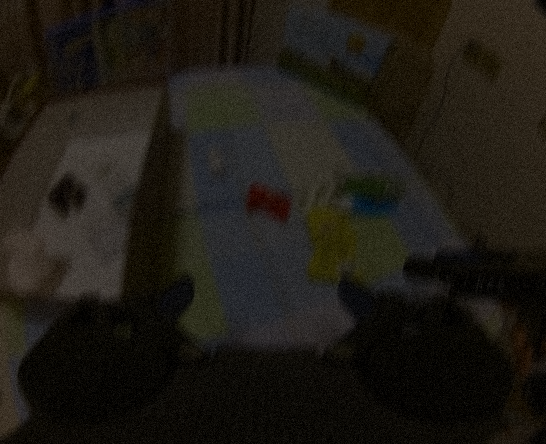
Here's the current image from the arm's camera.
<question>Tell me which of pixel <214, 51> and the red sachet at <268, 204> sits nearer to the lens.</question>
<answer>red sachet at <268, 204></answer>
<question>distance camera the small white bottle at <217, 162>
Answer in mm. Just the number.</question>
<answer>369</answer>
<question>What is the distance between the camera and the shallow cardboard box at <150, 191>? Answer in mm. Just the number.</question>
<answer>263</answer>
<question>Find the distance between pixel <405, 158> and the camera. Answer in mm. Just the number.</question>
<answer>494</answer>
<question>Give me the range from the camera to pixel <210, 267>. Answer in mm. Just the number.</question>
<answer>303</answer>
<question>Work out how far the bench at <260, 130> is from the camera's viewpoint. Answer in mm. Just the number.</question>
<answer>463</answer>
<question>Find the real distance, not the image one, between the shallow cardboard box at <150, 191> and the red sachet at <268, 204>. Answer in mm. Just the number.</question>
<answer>160</answer>
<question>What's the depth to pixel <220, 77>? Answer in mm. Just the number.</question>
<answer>567</answer>
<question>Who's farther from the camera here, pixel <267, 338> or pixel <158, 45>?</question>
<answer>pixel <158, 45></answer>
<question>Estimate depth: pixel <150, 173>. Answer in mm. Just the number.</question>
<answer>261</answer>
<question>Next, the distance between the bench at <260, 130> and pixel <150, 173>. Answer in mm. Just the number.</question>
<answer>260</answer>
